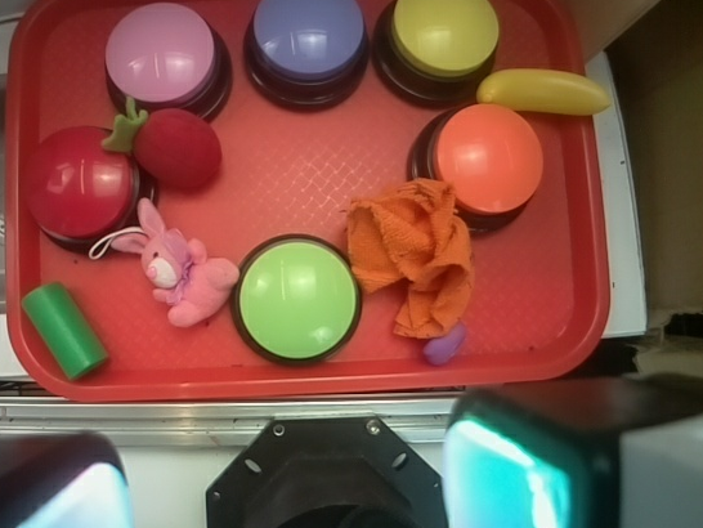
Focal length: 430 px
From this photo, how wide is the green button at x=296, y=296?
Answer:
About 8.1cm
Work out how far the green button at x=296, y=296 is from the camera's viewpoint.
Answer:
About 25.8cm
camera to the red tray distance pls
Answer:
About 29.1cm
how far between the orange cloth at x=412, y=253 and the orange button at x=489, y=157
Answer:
About 8.2cm
